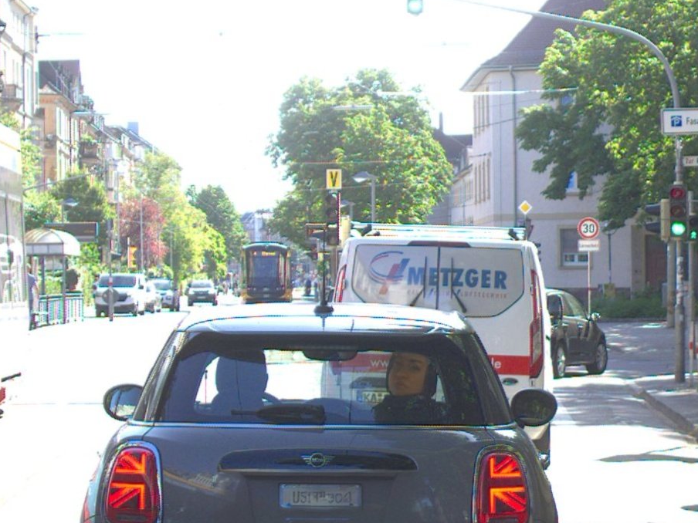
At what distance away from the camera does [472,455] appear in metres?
8.97

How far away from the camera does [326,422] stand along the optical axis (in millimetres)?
9009

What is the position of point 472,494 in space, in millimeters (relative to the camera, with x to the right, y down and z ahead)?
(418, 784, 8943)

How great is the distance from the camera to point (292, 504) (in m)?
8.94

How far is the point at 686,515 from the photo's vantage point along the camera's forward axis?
18.2m

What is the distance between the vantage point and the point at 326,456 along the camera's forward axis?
895 cm

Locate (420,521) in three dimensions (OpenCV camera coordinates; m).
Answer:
(0.24, 0.87, 8.94)

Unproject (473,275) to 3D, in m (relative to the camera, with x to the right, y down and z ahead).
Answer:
(1.02, 0.11, 21.54)

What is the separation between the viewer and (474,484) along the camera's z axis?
8.91 meters

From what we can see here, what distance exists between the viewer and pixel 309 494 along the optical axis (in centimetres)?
896

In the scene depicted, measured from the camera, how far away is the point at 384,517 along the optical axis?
29.5 ft

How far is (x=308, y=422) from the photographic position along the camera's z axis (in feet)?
29.5
